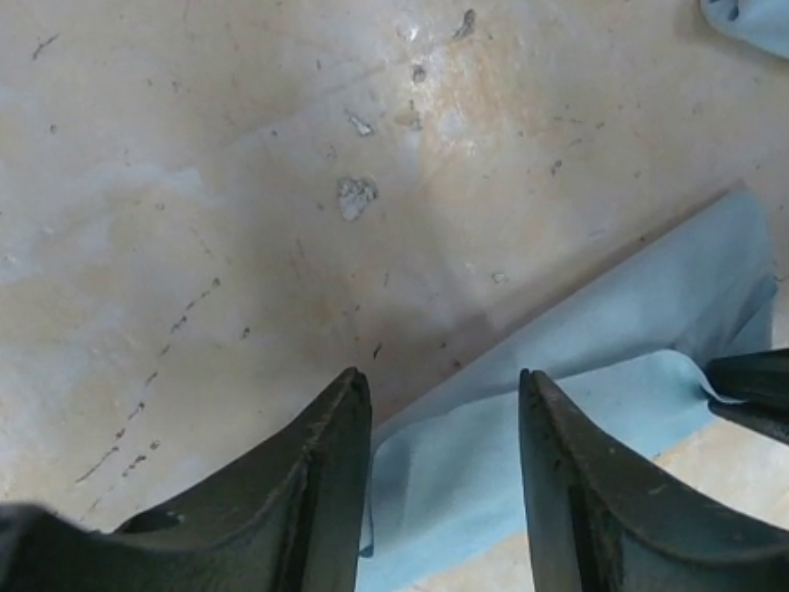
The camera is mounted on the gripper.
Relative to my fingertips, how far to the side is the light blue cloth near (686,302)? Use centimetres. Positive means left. -6.1
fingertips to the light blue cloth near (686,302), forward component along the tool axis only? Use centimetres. 3.3
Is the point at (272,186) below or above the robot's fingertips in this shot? above
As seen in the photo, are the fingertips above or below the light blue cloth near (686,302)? below
